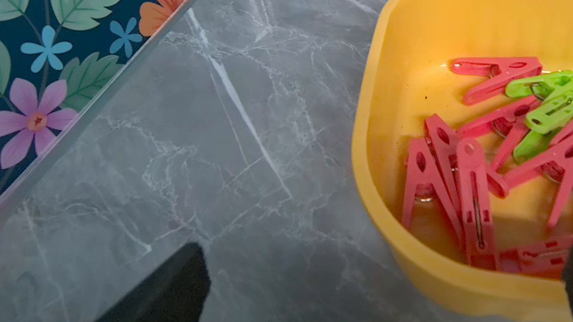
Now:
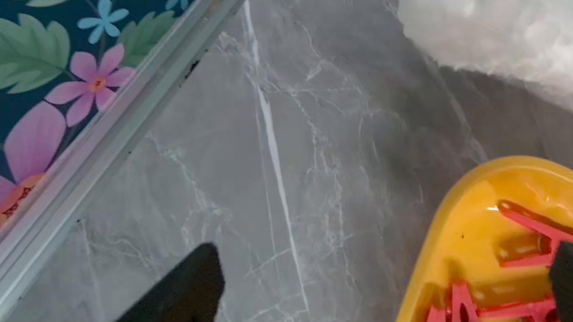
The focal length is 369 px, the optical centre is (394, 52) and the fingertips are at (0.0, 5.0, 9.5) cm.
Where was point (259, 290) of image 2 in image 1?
[236, 198]
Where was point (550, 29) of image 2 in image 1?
out of view
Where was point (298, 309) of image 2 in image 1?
[280, 199]
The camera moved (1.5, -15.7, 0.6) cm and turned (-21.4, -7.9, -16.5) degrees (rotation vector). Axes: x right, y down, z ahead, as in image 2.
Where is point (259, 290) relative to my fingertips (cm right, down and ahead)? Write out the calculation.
Same point in image 1: (236, 198)
Lens distortion: small
With the camera's turn undone = (236, 198) rotated by (21.4, 7.9, 16.5) degrees = (287, 13)
Parallax in y = 13 - 290 = -277 px
Pixels from centre = 13 - 52 = -39 px
Depth = (focal length · move down - pixels from centre · move ahead) / parallax = (369 · (-15.7) - (-39) · 0.6) / (-277) = (-5793.3 - (-23.4)) / (-277) = -5769.9 / (-277) = 20.8 cm
Right of the camera ≈ -7.6 cm
Down from the camera ≈ 12.6 cm
Offset = (right, down, depth) - fingertips = (-7.6, 12.6, 20.8) - (0.0, 5.0, 9.5) = (-7.6, 7.6, 11.3) cm
Between the fingers? no
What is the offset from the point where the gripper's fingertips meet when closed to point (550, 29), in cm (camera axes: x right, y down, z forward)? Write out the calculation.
Same point in image 1: out of view, so can't triangulate
Depth ≈ 17.9 cm
Right of the camera = (x - centre x) · depth / focal length = (550 - 394) · 17.9 / 369 = 7.6 cm
Down from the camera = (y - centre y) · depth / focal length = (29 - 52) · 17.9 / 369 = -1.1 cm
Offset = (right, down, depth) - fingertips = (7.6, -1.1, 17.9) - (0.0, 5.0, 9.5) = (7.6, -6.1, 8.4) cm
Between the fingers? no
